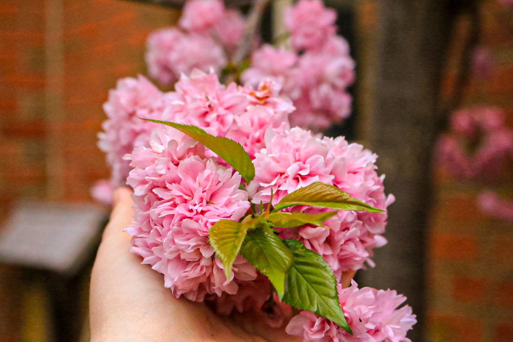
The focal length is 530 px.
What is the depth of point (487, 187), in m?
2.246
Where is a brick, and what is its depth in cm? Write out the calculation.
Position in the image: (454, 246)
Opposite edges: (431, 245), (477, 249)
Apparent size = √((477 − 431)² + (249 − 245)²) = 46 px
Actual size ≈ 19.5 cm
Distance from the camera = focal length × actual size ÷ apparent size = 530 × 19.5 ÷ 46 = 224.7 cm
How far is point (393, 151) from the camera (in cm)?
145.4
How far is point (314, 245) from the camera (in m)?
0.726
